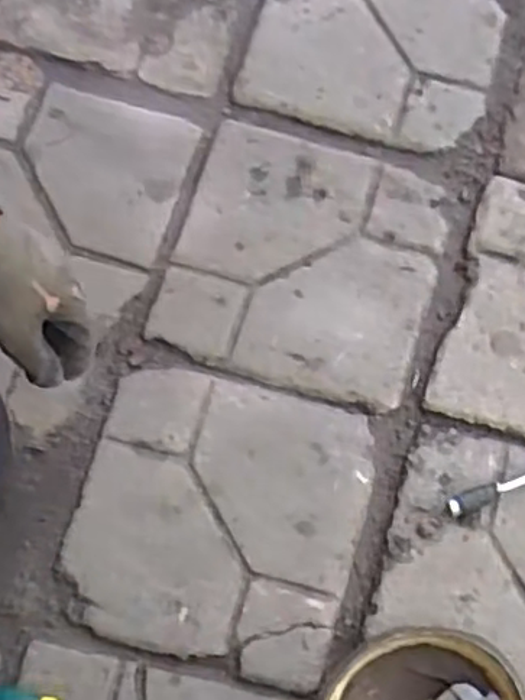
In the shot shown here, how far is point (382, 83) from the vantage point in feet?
2.638

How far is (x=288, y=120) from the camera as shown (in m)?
0.807

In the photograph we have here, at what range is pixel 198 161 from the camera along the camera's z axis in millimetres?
793

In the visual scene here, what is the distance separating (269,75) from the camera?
818 millimetres

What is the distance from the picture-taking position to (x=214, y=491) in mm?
697

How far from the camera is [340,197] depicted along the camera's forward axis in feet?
2.540

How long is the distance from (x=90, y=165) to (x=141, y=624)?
16.24 inches

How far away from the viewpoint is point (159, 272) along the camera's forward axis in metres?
0.759

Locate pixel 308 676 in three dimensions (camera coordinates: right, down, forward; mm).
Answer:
(38, 272, 644)

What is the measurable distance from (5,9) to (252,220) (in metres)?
0.302

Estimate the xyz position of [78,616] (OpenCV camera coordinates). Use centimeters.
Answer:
(-15.2, 22.4, 67.1)

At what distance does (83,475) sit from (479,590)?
1.158 feet

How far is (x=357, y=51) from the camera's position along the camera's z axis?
32.26 inches

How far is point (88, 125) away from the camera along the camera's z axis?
79.4 centimetres

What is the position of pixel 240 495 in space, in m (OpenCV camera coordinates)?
(-0.017, 0.127, 0.694)

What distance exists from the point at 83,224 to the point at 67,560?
0.297 metres

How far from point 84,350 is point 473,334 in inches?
13.16

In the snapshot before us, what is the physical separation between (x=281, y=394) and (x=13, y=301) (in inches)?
10.28
